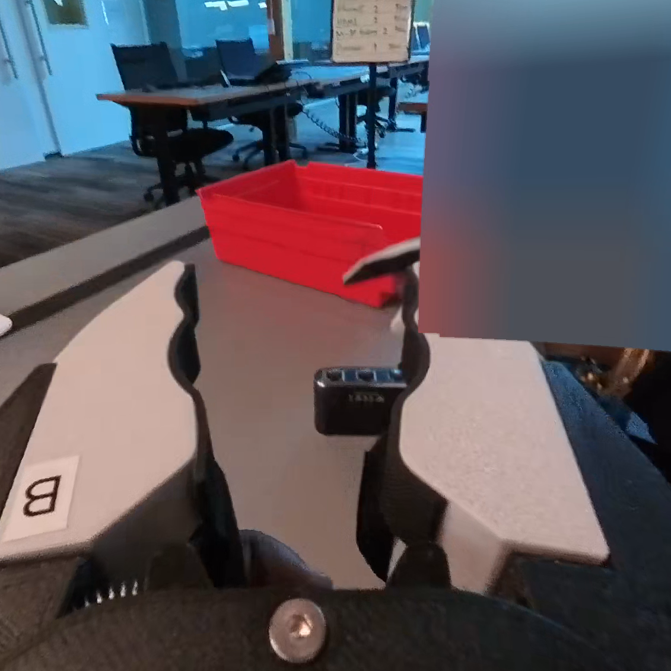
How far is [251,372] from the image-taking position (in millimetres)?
444

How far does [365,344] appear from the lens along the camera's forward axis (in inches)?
18.99

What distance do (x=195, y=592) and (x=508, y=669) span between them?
0.033 m

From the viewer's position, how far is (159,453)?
0.239 ft

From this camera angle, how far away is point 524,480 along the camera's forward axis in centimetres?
7.3

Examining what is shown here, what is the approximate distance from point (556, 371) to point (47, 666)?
8.7cm

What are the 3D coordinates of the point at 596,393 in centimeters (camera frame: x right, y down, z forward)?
(16.0, 3.4, 31.1)

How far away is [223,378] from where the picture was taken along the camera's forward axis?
1.431 feet

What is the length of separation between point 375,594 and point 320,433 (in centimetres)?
32.6

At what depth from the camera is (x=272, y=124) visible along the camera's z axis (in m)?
3.290

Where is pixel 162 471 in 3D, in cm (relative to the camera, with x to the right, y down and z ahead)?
(-2.6, 2.0, 7.0)

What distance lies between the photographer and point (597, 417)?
0.083 m

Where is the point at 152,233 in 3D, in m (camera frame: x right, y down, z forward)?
(-0.303, -0.171, 0.757)

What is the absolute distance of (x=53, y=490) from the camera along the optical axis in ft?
0.219

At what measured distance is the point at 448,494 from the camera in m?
0.070
